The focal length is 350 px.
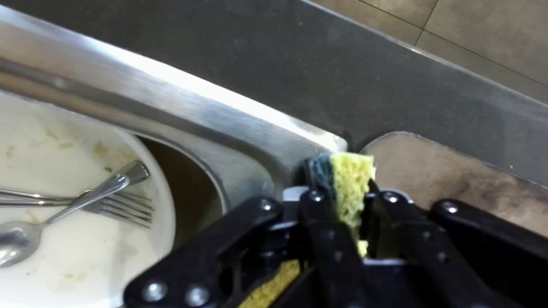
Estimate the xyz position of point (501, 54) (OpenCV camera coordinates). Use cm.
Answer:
(68.7, -30.3, 106.4)

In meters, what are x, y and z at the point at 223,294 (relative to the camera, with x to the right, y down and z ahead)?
(-0.014, 0.038, 0.097)

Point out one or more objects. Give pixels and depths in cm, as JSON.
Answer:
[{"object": "silver rectangular steel sink", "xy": [190, 98], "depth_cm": 15.7}]

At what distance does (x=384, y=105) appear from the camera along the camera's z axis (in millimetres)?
171

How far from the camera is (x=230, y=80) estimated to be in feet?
0.523

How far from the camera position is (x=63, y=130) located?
27.8 centimetres

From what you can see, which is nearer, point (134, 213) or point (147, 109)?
point (147, 109)

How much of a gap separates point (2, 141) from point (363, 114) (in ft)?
0.906

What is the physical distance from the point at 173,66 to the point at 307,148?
72mm

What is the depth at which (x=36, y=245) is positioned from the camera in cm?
30.6

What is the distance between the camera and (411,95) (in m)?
0.171

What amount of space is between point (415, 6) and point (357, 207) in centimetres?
102.7

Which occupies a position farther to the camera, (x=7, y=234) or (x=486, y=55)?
(x=486, y=55)

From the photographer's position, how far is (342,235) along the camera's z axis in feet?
0.322

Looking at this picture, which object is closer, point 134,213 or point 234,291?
point 234,291

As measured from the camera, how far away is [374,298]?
0.074 metres

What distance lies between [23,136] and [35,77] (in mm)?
161

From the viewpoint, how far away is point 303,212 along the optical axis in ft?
0.393
